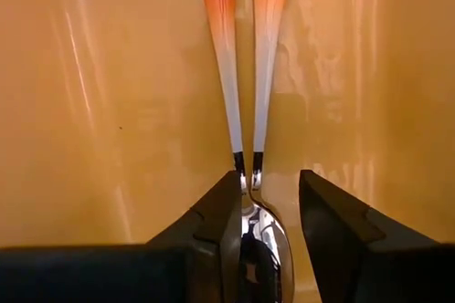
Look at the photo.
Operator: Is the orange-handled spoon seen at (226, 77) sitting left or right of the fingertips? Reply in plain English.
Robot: Aligning the TCP with the orange-handled spoon seen at (226, 77) requires a shift to the left.
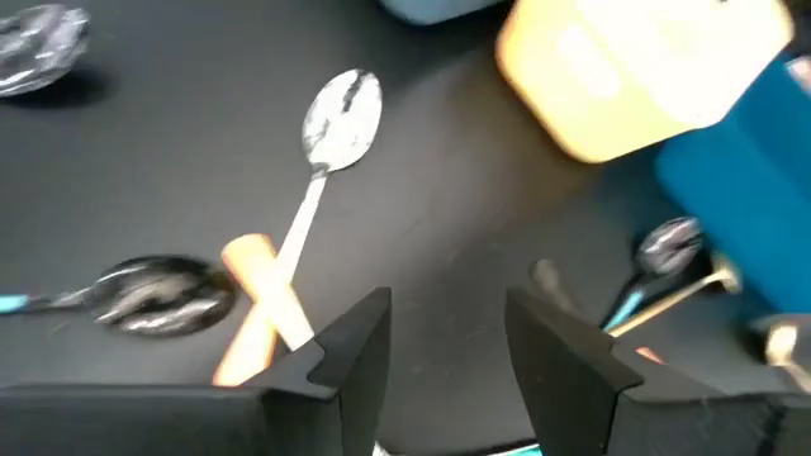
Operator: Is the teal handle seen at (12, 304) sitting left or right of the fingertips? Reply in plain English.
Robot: Aligning the TCP with the teal handle seen at (12, 304) requires a shift to the left.
